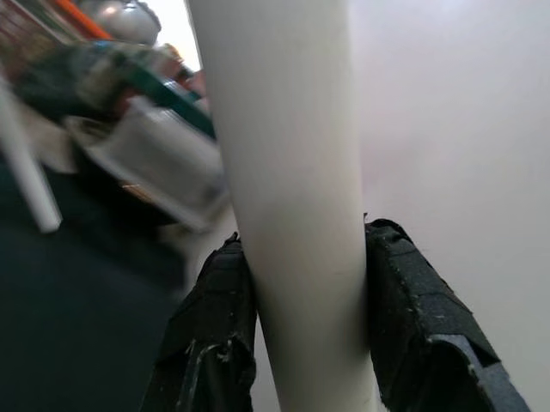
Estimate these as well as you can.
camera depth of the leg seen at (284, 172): 67 millimetres
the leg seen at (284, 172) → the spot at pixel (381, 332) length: 40 millimetres
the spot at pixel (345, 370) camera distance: 81 millimetres
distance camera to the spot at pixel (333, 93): 63 millimetres
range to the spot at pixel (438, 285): 65 millimetres
